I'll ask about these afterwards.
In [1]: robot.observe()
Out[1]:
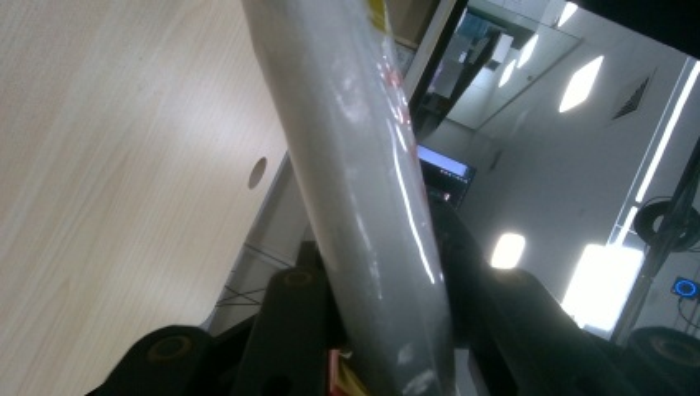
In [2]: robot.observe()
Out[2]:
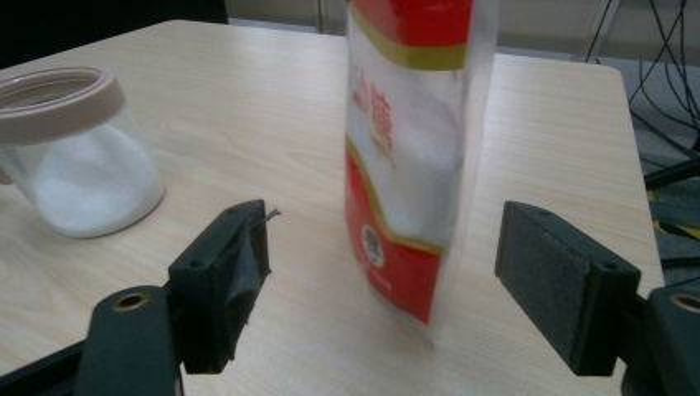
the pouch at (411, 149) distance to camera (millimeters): 125
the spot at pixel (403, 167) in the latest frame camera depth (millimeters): 132
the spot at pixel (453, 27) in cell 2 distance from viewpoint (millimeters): 97
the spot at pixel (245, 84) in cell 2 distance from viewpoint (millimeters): 448
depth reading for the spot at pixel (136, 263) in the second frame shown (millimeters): 224
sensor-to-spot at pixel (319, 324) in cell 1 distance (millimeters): 63
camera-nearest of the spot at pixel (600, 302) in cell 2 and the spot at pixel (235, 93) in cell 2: spot at pixel (600, 302) in cell 2
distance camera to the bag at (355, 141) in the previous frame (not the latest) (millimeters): 65
